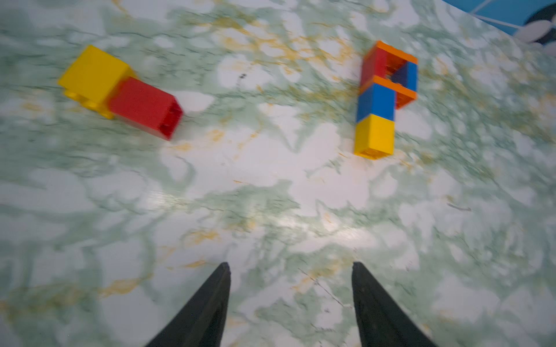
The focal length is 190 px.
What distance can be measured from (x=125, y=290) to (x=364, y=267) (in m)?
0.191

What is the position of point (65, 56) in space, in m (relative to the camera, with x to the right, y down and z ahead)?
(-0.204, -0.092, 0.179)

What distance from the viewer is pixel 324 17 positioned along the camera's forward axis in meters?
0.272

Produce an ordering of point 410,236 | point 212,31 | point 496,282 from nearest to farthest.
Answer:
point 212,31, point 410,236, point 496,282

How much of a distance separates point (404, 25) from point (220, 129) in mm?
331

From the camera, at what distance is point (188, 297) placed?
172 mm

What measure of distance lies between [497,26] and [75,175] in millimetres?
717

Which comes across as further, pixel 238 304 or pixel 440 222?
pixel 440 222

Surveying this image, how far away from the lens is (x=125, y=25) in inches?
7.81

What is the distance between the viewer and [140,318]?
16.0cm

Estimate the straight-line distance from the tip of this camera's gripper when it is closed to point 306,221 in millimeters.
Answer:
120

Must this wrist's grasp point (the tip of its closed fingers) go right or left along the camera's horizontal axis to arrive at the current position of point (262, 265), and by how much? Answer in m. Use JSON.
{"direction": "left", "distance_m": 0.024}

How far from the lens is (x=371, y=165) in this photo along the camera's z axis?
9.78 inches

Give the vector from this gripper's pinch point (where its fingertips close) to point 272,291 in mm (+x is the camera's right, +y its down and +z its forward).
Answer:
(-14, 68, 96)

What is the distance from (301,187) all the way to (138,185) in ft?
0.514

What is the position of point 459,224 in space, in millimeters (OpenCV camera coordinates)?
(241, 81, 272)

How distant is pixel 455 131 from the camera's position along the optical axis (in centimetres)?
30.3

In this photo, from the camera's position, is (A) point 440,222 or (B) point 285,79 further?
(A) point 440,222

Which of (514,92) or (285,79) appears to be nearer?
(285,79)

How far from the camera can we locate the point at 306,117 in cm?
23.6

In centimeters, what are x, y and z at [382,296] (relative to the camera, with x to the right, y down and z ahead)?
(3.5, 4.6, 7.2)

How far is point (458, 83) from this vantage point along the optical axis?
326 mm

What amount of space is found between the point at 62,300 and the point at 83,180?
86 millimetres

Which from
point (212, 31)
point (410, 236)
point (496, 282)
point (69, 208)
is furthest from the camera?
point (496, 282)

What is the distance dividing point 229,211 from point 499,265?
1.261 ft

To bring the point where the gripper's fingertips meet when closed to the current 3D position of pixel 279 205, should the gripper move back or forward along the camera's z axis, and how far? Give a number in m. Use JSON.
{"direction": "forward", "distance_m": 0.113}

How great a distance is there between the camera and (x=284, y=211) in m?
0.208
